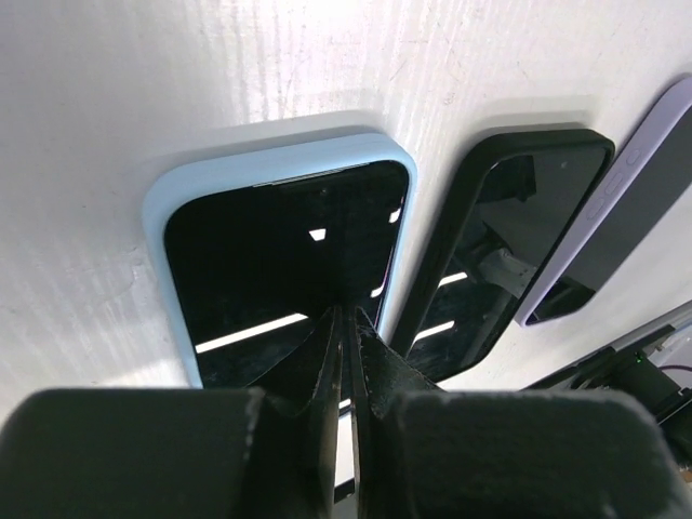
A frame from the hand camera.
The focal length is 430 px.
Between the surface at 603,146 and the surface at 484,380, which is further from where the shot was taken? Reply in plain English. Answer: the surface at 484,380
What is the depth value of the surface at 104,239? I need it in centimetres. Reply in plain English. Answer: I'd say 10.3 cm.
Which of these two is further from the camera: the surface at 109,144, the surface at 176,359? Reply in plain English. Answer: the surface at 176,359
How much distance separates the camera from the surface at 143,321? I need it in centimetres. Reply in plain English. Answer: 12.6 cm from the camera.
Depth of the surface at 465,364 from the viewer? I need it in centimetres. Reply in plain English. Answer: It's about 25.5 cm away.
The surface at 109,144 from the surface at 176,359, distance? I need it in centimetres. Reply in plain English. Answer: My estimate is 8.0 cm.
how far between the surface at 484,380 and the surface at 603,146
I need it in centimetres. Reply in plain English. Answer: ~21.8 cm
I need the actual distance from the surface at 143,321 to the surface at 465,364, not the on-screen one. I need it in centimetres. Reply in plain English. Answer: It comes to 18.9 cm.
